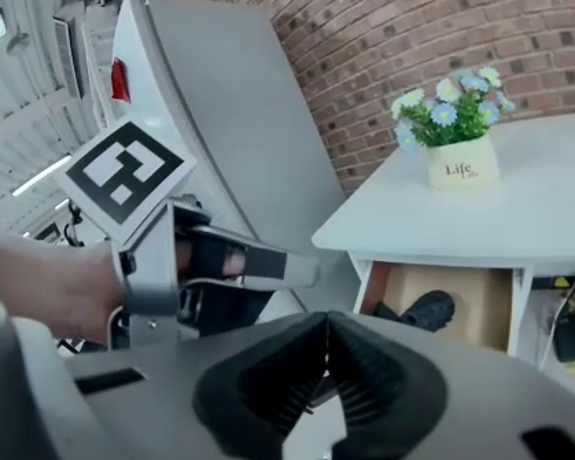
The open drawer at (475,295) is it farther from camera than point (347,91)? no
The black umbrella at (431,308) is it farther from camera than the cream flower pot at (463,166)? yes
Point (143,170) is it farther from camera than point (511,197)? no
Point (347,188) is it farther from camera than point (286,326)? yes
Point (474,238) is it farther from camera than point (390,107)? no
How far is the black umbrella at (431,308) located from the cream flower pot at (463,166)? No need to be exact. about 249 mm
